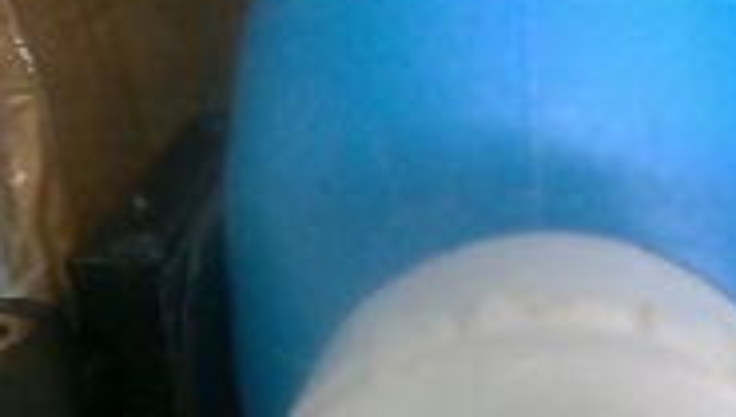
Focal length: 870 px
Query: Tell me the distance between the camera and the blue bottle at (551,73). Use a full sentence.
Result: The distance from the camera to the blue bottle at (551,73) is 6.9 centimeters.
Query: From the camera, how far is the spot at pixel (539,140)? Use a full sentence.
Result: Seen from the camera, the spot at pixel (539,140) lies at a depth of 6.8 centimeters.
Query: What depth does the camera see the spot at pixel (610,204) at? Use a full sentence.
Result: The range from the camera to the spot at pixel (610,204) is 6.8 centimeters.
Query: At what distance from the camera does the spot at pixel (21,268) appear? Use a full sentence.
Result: The image puts the spot at pixel (21,268) at a depth of 7.1 centimeters.
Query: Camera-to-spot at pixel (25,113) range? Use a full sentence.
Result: Along the camera's viewing axis, the spot at pixel (25,113) is 7.5 centimeters out.
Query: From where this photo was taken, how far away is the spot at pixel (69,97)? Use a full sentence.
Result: The depth at the spot at pixel (69,97) is 7.4 centimeters.
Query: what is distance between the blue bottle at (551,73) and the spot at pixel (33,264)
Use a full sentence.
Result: distance from the blue bottle at (551,73) to the spot at pixel (33,264) is roughly 4.4 centimeters
